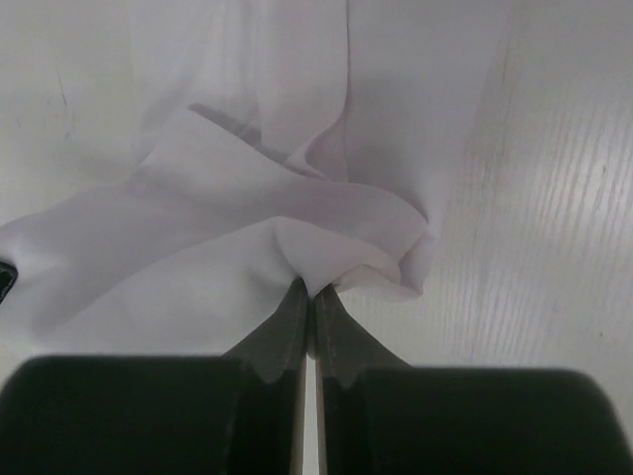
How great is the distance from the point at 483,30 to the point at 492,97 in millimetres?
34

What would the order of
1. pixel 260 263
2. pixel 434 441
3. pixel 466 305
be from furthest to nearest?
1. pixel 466 305
2. pixel 260 263
3. pixel 434 441

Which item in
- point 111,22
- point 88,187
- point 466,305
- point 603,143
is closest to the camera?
point 603,143

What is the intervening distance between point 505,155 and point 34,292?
24.0 centimetres

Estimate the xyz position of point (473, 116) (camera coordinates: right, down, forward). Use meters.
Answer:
(0.085, -0.066, 0.219)

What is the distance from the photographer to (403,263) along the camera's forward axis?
245 mm

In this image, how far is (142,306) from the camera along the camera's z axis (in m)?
0.184

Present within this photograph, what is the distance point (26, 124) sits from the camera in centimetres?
36.4

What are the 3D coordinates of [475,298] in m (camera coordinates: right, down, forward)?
(0.096, 0.036, 0.241)

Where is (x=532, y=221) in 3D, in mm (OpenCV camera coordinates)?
(119, -9, 220)

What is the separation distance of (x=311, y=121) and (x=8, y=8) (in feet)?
0.975

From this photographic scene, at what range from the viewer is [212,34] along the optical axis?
0.853 ft

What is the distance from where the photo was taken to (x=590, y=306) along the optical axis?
0.217 meters

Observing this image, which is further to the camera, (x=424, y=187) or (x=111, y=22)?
(x=111, y=22)

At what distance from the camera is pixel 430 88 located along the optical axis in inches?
8.77

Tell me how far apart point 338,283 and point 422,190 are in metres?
0.112

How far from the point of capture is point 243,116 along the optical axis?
0.869 feet

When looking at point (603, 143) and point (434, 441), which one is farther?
point (603, 143)

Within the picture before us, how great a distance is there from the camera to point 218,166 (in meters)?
0.267

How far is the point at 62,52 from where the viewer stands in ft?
1.057

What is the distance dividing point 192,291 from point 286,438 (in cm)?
13.4

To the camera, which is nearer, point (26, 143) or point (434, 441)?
point (434, 441)

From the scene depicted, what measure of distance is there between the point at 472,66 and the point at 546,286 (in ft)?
0.418
